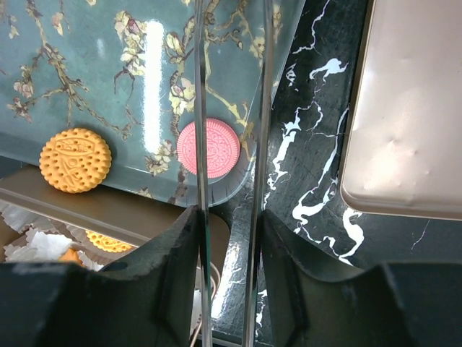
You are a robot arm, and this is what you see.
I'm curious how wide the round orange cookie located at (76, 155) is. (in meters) about 0.047m
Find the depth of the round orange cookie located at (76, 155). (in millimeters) about 202mm
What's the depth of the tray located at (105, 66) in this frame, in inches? about 7.5in
